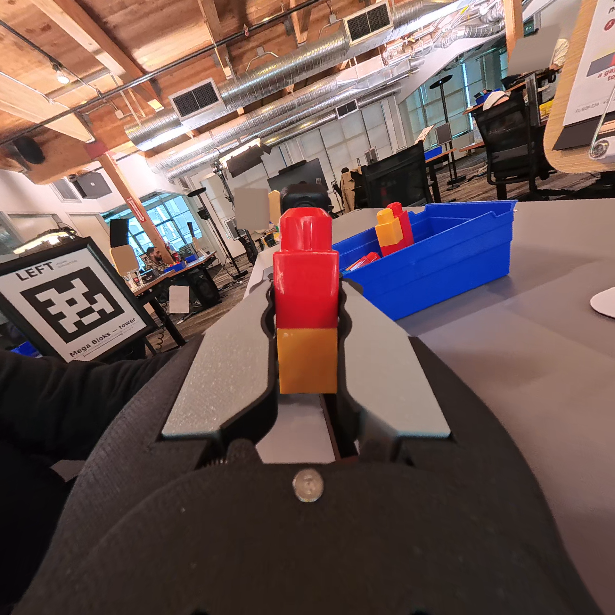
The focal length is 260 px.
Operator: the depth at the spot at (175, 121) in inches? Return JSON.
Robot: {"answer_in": 146.9}
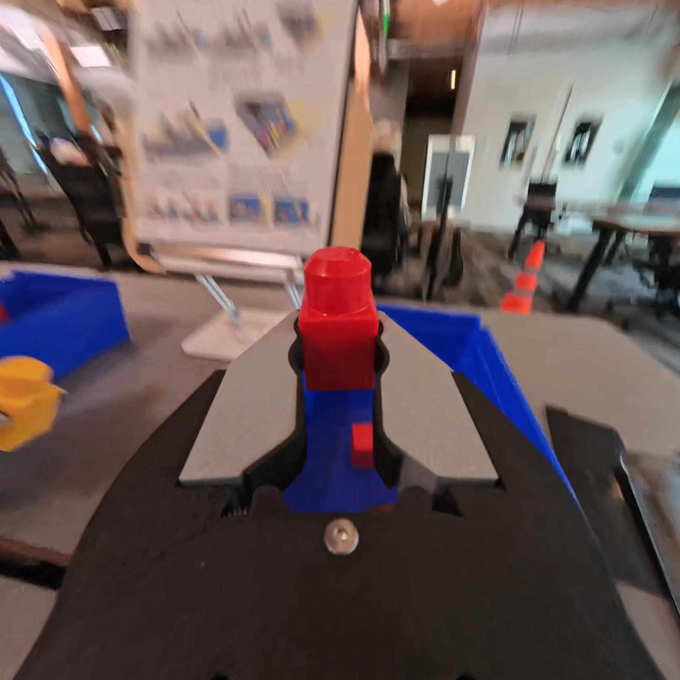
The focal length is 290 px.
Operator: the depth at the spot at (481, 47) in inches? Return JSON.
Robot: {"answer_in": 190.5}
